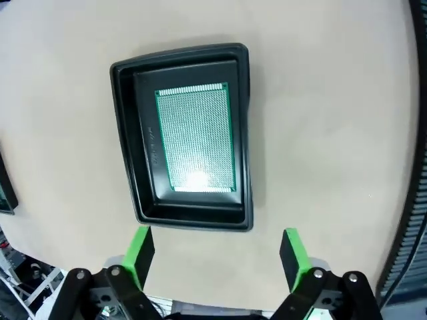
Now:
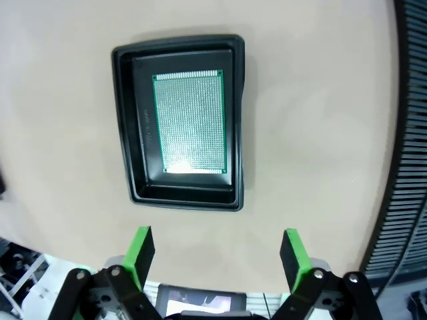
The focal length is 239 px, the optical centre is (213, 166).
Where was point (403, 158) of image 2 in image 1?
[424, 170]
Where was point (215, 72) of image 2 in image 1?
[220, 85]
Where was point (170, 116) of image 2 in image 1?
[175, 133]
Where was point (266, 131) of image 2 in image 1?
[276, 146]
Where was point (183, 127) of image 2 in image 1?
[189, 143]
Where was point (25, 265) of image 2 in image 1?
[42, 275]
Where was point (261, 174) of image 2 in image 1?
[272, 192]
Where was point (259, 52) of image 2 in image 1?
[265, 61]
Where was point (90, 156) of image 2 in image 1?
[97, 173]
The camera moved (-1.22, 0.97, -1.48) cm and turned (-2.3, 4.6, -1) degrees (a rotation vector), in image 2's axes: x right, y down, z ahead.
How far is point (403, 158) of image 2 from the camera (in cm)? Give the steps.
Same point in image 1: (424, 170)
Lens distortion: too large to triangulate
Depth by eye ≈ 21.7 cm
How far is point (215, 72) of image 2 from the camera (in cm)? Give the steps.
Same point in image 1: (220, 85)
Lens distortion: too large to triangulate
Depth by eye ≈ 23.9 cm
